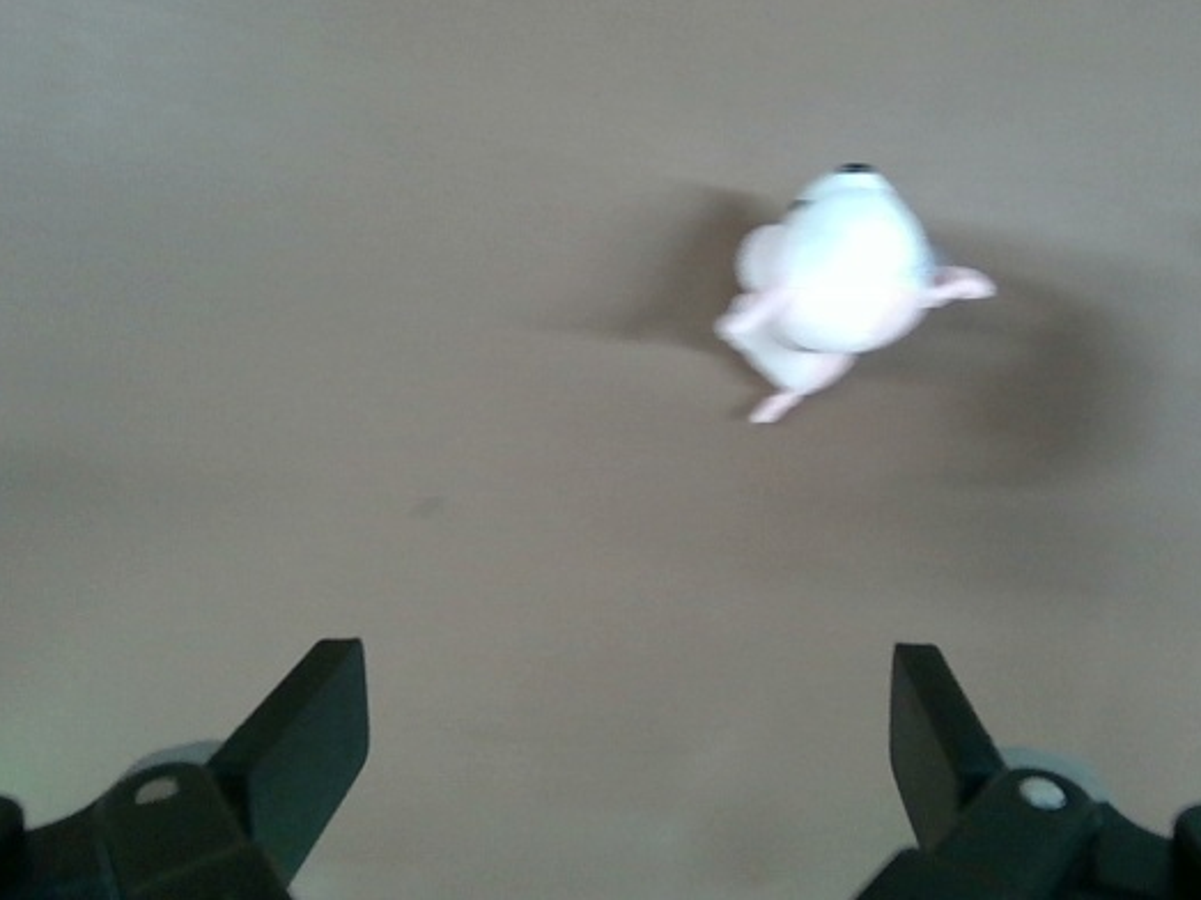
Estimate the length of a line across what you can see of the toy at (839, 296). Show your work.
True size ≈ 9.6 cm
Endpoints: (790, 211), (870, 350)
Apparent size = √((870 - 790)² + (350 - 211)²) = 160 px
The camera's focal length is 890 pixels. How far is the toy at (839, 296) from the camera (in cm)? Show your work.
Distance = focal length · true size / apparent size = 890 · 9.6 / 160 = 53.4 cm
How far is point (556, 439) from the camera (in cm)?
64.9
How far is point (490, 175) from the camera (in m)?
0.619
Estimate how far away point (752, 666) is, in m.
0.699
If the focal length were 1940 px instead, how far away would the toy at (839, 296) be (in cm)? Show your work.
Distance = focal length · true size / apparent size = 1940 · 9.6 / 160 = 116.4 cm
